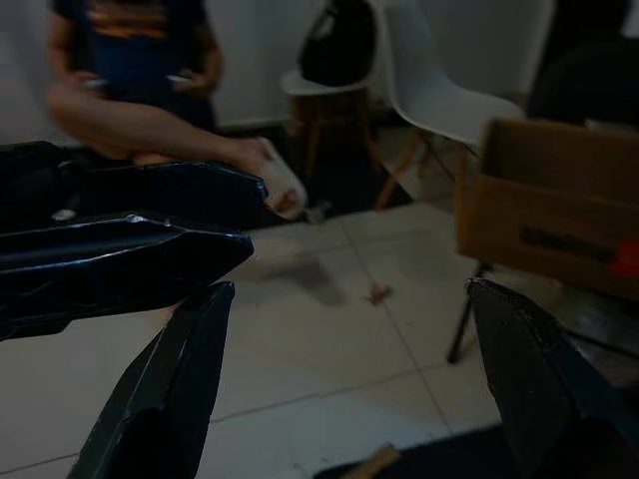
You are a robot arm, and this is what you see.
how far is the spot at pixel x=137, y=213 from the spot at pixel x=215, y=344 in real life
3.5 centimeters
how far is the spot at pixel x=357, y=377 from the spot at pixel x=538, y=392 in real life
94.3 centimeters
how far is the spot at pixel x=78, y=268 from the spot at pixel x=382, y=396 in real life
92.6 centimeters
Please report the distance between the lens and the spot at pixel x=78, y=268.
9.2 centimeters
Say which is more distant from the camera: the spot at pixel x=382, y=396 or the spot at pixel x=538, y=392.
The spot at pixel x=382, y=396
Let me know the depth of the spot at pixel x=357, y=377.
96.3 centimeters
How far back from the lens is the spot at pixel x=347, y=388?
94.0 centimeters
